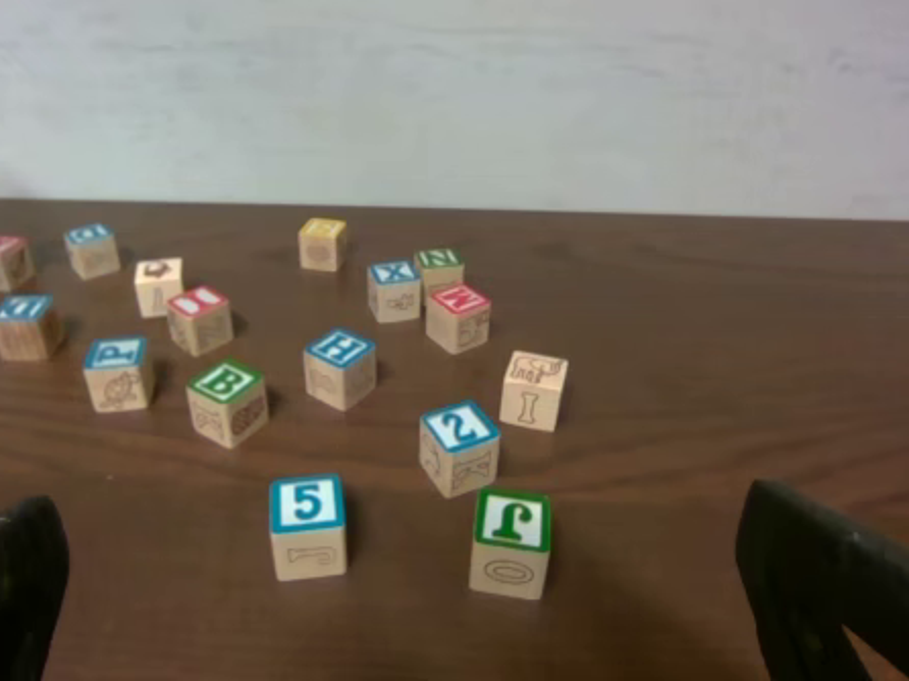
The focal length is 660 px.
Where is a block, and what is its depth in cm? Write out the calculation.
Position in the image: (306, 500)
Edges: (303, 478), (312, 578)
Size in pixels = sqrt((312 - 303)**2 + (578 - 478)**2) = 100 px
Physical size ~ 4.1 cm
Distance from the camera = focal length * physical size / size in pixels = 660 * 4.1 / 100 = 27.1 cm
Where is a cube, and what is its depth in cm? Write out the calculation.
Position in the image: (510, 527)
Edges: (505, 594), (517, 493)
Size in pixels = sqrt((517 - 505)**2 + (594 - 493)**2) = 102 px
Physical size ~ 4.0 cm
Distance from the camera = focal length * physical size / size in pixels = 660 * 4.0 / 102 = 25.9 cm
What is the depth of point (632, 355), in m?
0.415
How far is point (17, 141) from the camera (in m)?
0.614
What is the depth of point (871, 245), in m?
0.546
